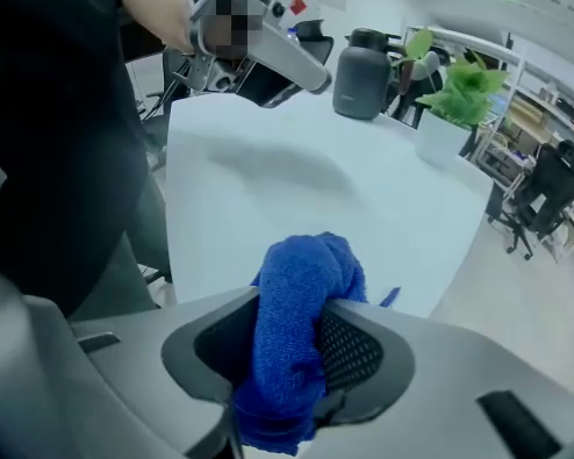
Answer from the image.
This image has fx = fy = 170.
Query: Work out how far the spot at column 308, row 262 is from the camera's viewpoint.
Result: About 3.8 in
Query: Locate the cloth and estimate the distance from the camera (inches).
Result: column 298, row 308, 3.2 in
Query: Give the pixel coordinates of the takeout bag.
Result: I can't see the takeout bag here.
